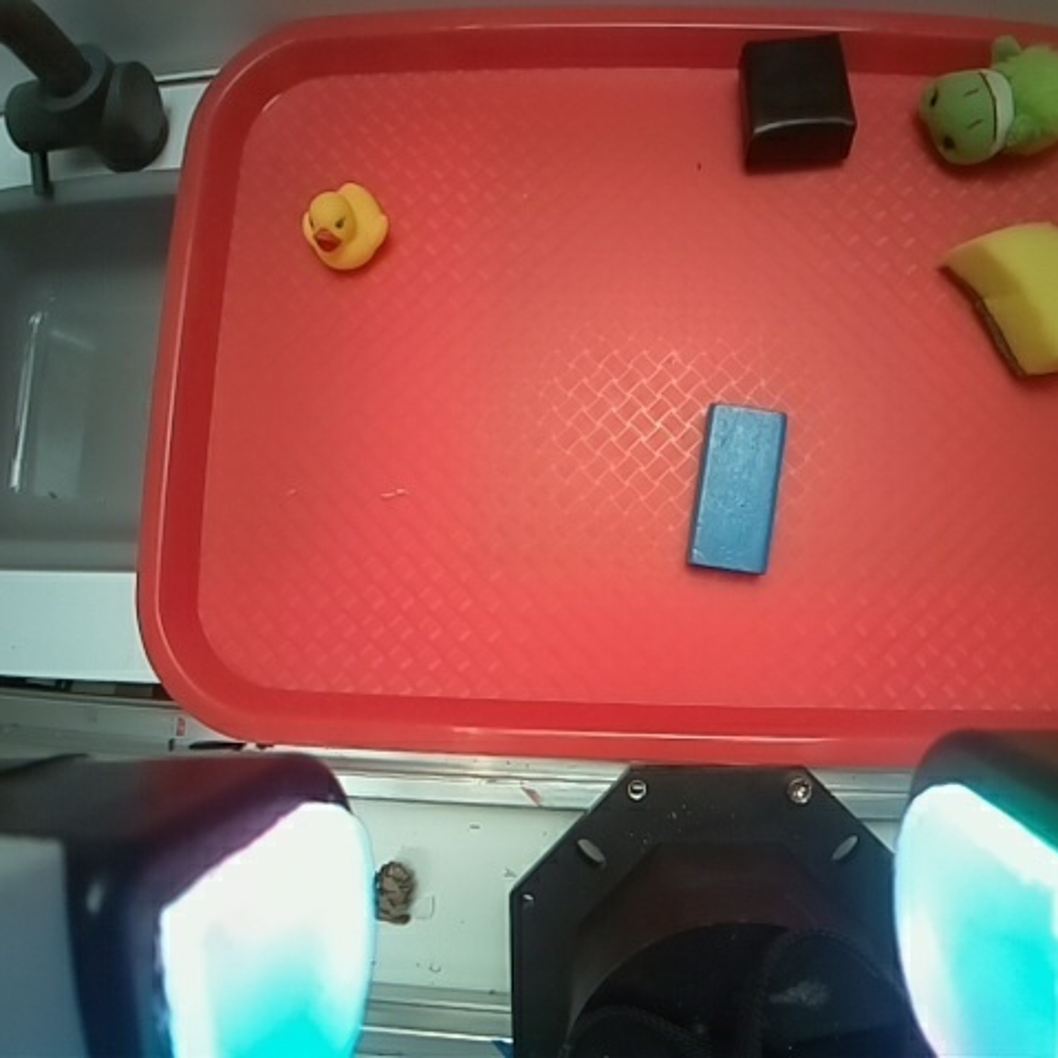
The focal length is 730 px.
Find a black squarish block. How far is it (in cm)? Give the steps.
Location: (799, 100)
Edge pixels: (743, 108), (851, 99)
Span in pixels = √((851 - 743)² + (108 - 99)²) = 108 px
Actual span ≈ 4.2 cm
Depth = focal length × actual span / span in pixels = 730 × 4.2 / 108 = 28.4 cm
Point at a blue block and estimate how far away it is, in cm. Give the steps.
Location: (735, 488)
Edge pixels: (725, 572), (750, 408)
Span in pixels = √((750 - 725)² + (572 - 408)²) = 166 px
Actual span ≈ 6.2 cm
Depth = focal length × actual span / span in pixels = 730 × 6.2 / 166 = 27.3 cm
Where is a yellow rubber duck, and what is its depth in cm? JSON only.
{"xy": [342, 228], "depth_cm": 27.8}
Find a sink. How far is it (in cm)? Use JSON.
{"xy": [29, 397], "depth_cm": 30.7}
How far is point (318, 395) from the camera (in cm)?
29.5
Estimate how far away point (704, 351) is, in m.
0.29
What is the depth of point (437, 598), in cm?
28.5
